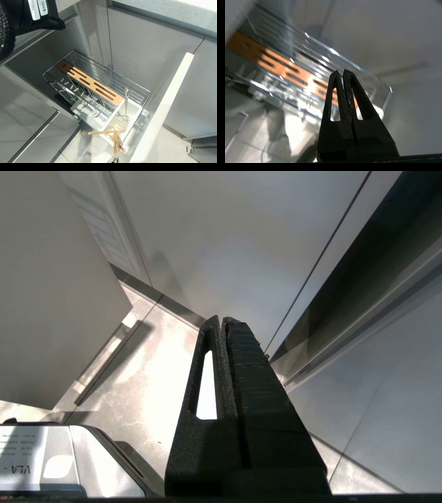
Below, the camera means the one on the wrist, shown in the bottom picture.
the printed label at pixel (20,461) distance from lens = 0.449 meters
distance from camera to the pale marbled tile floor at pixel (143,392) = 0.771 meters
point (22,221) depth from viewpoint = 0.341 meters
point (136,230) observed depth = 0.532 meters
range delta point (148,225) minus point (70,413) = -0.259 meters
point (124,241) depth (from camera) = 0.602 meters
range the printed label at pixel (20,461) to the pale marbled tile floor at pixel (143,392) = 0.347 meters
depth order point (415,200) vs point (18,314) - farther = Point (18,314)
